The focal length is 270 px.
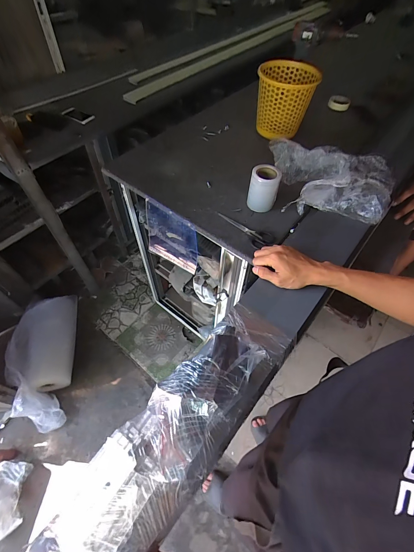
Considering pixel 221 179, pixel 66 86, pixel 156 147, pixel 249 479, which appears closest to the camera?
pixel 249 479

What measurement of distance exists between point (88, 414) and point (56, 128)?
1.35 metres

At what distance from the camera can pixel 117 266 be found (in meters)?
1.90

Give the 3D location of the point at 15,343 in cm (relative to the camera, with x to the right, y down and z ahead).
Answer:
(-96.5, 34.1, 135.7)

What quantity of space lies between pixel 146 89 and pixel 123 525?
66.20 inches

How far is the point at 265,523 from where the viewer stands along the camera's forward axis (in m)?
0.43

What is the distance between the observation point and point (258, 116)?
0.94 m

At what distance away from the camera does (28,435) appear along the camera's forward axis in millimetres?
1331

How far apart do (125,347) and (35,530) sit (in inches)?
32.40

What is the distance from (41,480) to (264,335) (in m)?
1.43

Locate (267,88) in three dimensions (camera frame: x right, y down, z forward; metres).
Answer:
(0.190, -0.588, 0.844)

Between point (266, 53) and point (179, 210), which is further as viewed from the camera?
point (266, 53)

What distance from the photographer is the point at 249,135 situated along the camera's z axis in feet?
3.11

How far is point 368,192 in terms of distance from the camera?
0.65 metres

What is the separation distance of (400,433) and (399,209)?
0.75 meters

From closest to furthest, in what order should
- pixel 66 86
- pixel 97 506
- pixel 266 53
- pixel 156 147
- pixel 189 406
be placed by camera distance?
pixel 97 506 → pixel 189 406 → pixel 156 147 → pixel 66 86 → pixel 266 53

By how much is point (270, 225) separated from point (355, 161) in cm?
32.0

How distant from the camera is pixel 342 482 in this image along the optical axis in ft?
0.81

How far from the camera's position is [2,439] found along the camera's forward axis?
130.1cm

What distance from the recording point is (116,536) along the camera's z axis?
0.30 meters

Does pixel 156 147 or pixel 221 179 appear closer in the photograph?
pixel 221 179

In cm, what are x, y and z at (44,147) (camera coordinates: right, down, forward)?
(-69.7, -55.1, 115.6)

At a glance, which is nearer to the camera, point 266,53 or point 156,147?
point 156,147
